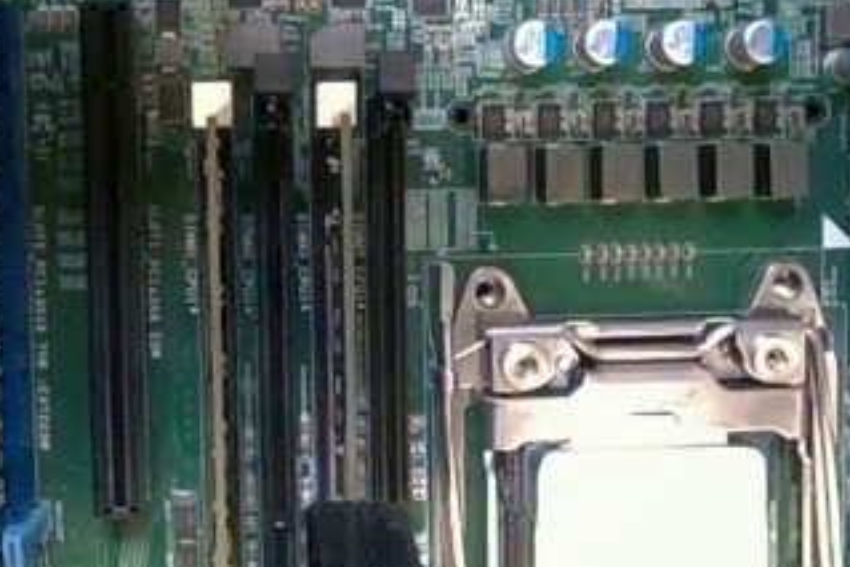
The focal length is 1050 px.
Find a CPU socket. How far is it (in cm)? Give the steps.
Position in the image: (656, 483)
Edge pixels: (445, 480), (839, 473)
Span in pixels = √((839 - 445)² + (480 - 473)²) = 394 px
Actual span ≈ 7.4 cm
Distance = focal length × actual span / span in pixels = 1050 × 7.4 / 394 = 19.7 cm
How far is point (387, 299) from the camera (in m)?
0.189
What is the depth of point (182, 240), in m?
0.189
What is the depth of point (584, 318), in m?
0.192
